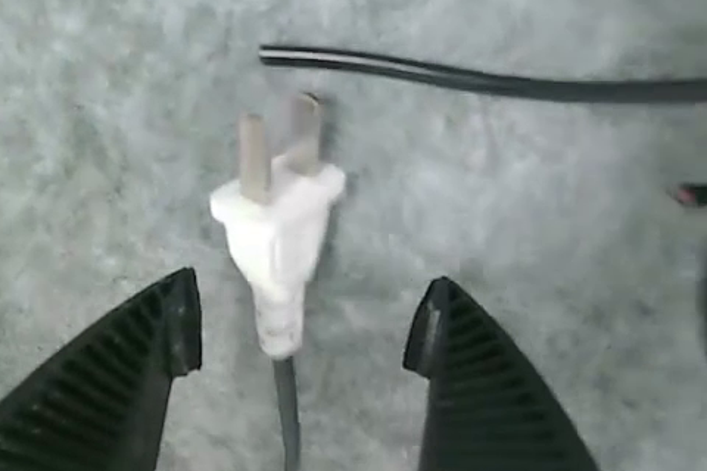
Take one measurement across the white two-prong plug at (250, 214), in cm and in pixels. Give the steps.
True size ≈ 2.4 cm
Edge pixels: (210, 203), (325, 236)
Apparent size = √((325 − 210)² + (236 − 203)²) = 120 px
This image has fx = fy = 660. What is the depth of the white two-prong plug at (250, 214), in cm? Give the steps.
Distance from the camera = focal length × true size ÷ apparent size = 660 × 2.4 ÷ 120 = 13.2 cm
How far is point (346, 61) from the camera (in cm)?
11.8
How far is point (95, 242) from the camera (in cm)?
14.0
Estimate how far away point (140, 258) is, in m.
0.142
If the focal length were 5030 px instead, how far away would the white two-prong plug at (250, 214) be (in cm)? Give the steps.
Distance from the camera = focal length × true size ÷ apparent size = 5030 × 2.4 ÷ 120 = 100.6 cm
